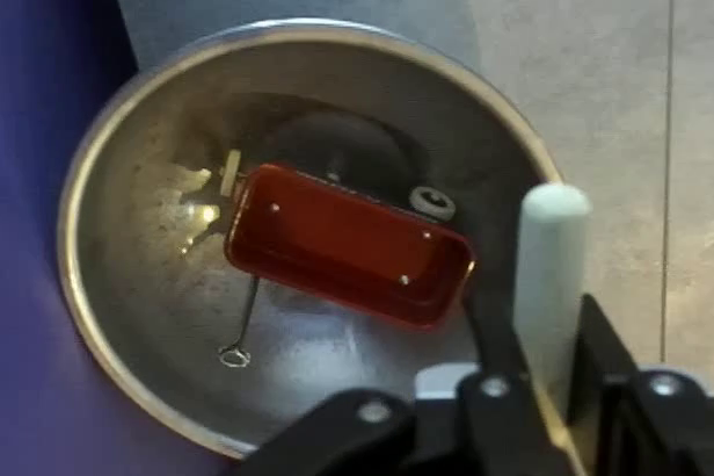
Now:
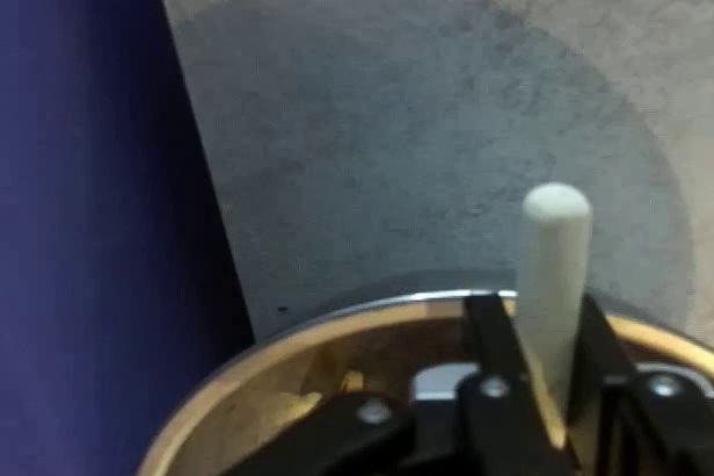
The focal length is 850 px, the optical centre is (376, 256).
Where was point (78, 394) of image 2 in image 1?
[18, 125]
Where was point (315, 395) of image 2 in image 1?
[205, 167]
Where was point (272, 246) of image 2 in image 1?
[166, 48]
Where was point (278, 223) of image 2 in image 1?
[169, 27]
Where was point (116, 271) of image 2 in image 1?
[44, 47]
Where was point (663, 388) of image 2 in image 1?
on the gripper
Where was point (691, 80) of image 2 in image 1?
out of view
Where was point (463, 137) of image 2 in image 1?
out of view
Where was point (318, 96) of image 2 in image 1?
out of view
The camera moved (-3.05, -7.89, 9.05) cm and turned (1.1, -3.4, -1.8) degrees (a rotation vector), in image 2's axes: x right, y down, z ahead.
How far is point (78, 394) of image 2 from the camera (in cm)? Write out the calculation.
Same point in image 1: (18, 125)
Lens distortion: small
With the camera's turn undone = (18, 125) rotated by (-1.1, 3.4, 1.8) degrees = (81, 134)
Disparity in y = 134 − 394 = -260 px
Pixels from centre = 134 − 256 = -122 px
Depth = (focal length × move down − pixels from centre × move ahead) ÷ disparity = (850 × (-7.89) − (-122) × 9.05) ÷ (-260) = (-6706.5 − (-1104.1)) ÷ (-260) = -5602.4 ÷ (-260) = 21.5 cm
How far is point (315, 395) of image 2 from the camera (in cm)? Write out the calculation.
Same point in image 1: (205, 167)
Lens distortion: small
With the camera's turn undone = (205, 167) rotated by (-1.1, 3.4, 1.8) degrees = (260, 180)
Disparity in y = 180 − 395 = -215 px
Pixels from centre = 180 − 256 = -76 px
Depth = (focal length × move down − pixels from centre × move ahead) ÷ disparity = (850 × (-7.89) − (-76) × 9.05) ÷ (-215) = (-6706.5 − (-687.8)) ÷ (-215) = -6018.7 ÷ (-215) = 28.0 cm
